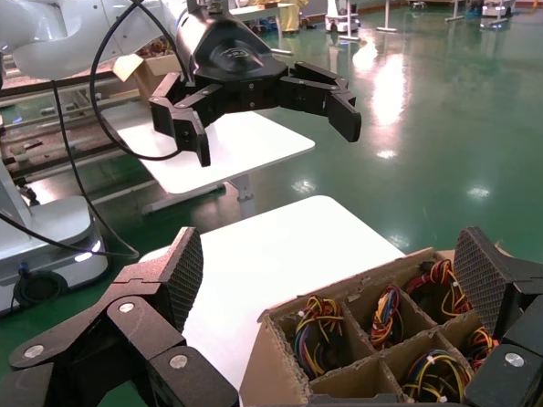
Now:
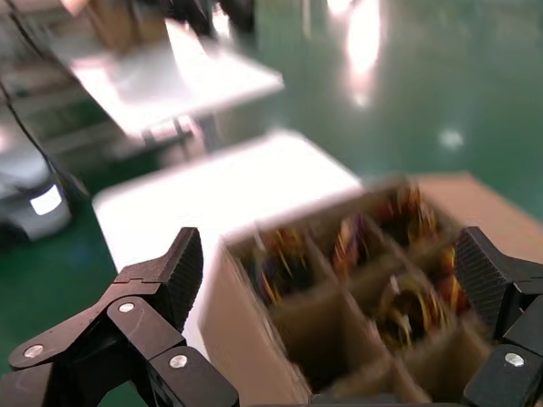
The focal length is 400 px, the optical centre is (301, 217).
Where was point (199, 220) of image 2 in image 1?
[235, 279]
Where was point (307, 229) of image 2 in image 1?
[344, 300]
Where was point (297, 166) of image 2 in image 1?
[328, 227]
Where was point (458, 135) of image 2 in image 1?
[485, 193]
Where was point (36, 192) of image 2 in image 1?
[80, 245]
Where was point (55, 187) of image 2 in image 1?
[96, 240]
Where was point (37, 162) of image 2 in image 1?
[84, 219]
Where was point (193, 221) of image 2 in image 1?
[229, 280]
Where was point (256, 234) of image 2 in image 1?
[297, 304]
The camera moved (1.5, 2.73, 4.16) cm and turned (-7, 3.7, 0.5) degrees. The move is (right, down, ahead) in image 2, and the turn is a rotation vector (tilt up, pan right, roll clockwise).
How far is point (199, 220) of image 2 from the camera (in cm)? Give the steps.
In image 1: (235, 279)
Lens distortion: small
With the camera's turn undone = (235, 279) rotated by (7, -3.7, -0.5) degrees = (209, 231)
Parallax in y = 231 − 220 = 11 px
Pixels from centre = 231 − 217 = 14 px
Depth = (focal length × move down − pixels from centre × move ahead) / parallax = (400 × 2.73 − 14 × 4.16) / 11 = (1092 − 58.24) / 11 = 1033.76 / 11 = 94.0 cm
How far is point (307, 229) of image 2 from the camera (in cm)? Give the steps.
In image 1: (344, 300)
Lens distortion: small
With the camera's turn undone = (344, 300) rotated by (7, -3.7, -0.5) degrees = (318, 249)
Parallax in y = 249 − 229 = 20 px
Pixels from centre = 249 − 217 = 32 px
Depth = (focal length × move down − pixels from centre × move ahead) / parallax = (400 × 2.73 − 32 × 4.16) / 20 = (1092 − 133.12) / 20 = 958.88 / 20 = 47.9 cm
